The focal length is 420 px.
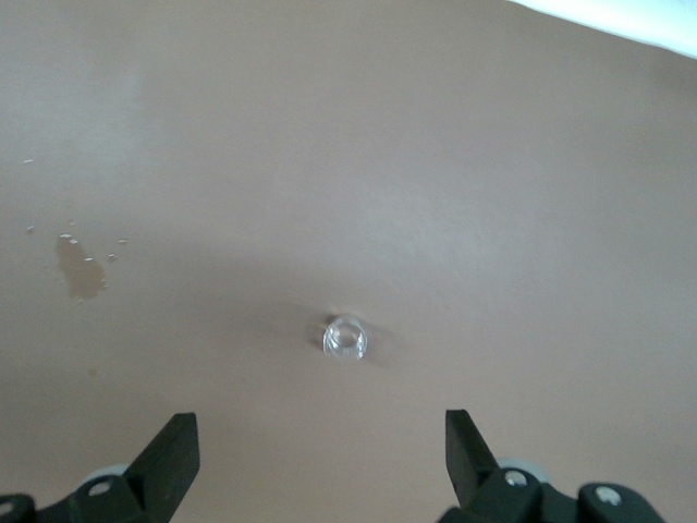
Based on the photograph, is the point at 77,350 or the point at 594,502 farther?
the point at 77,350

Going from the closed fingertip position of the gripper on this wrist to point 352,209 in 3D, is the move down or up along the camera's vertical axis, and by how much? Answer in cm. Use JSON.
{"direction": "up", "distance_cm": 12.8}

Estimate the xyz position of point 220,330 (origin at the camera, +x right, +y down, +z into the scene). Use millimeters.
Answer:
(-171, 88, 551)

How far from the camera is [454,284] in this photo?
54.2 centimetres

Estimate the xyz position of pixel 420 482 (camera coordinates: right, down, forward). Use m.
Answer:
(0.093, 0.290, 0.556)

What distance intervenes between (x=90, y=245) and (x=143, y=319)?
0.119 meters

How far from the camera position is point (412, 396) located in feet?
1.805

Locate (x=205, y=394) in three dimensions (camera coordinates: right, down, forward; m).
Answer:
(-0.193, 0.174, 0.556)

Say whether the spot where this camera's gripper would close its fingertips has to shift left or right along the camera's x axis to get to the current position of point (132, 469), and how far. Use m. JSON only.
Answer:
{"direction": "left", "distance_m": 0.048}

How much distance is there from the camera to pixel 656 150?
0.528m

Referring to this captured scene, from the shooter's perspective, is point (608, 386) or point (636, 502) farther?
point (608, 386)

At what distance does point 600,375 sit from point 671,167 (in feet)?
0.918

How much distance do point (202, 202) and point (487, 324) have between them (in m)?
0.401

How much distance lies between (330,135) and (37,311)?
1.484 feet

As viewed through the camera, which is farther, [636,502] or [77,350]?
[77,350]

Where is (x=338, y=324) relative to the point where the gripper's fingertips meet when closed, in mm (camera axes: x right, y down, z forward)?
(-6, 19, 383)

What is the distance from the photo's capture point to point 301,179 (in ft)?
1.772

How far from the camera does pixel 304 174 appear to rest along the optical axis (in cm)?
54.0

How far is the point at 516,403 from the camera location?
0.548 metres

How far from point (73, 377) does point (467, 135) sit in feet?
1.993

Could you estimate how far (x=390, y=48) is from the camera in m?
0.530

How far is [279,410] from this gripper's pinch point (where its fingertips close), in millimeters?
422

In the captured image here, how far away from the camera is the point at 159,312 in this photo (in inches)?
21.73

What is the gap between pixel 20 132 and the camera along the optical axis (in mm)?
545

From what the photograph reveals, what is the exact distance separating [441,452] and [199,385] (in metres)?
0.332
